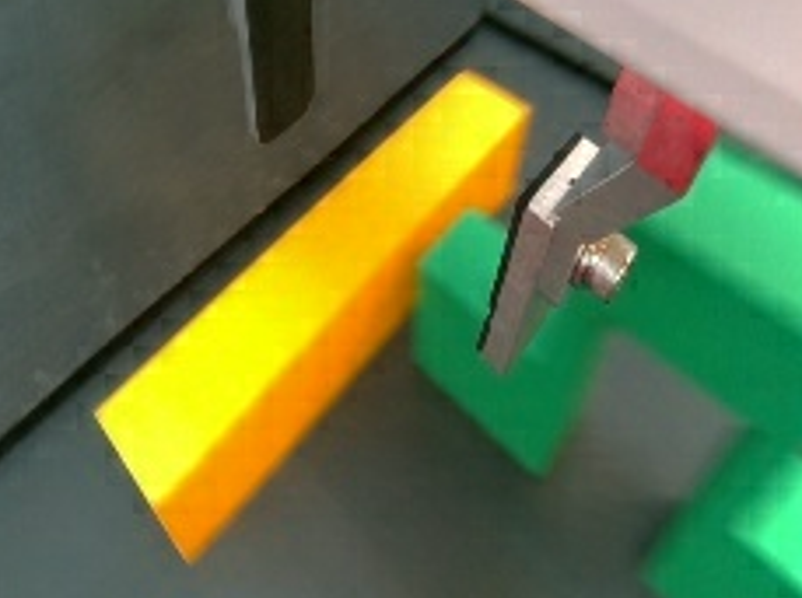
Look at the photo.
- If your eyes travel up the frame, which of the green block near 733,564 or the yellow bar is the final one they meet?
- the yellow bar
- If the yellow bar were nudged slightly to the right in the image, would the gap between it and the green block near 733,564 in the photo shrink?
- yes
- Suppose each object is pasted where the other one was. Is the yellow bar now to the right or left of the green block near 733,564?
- right
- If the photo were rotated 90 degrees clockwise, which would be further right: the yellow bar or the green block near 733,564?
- the yellow bar
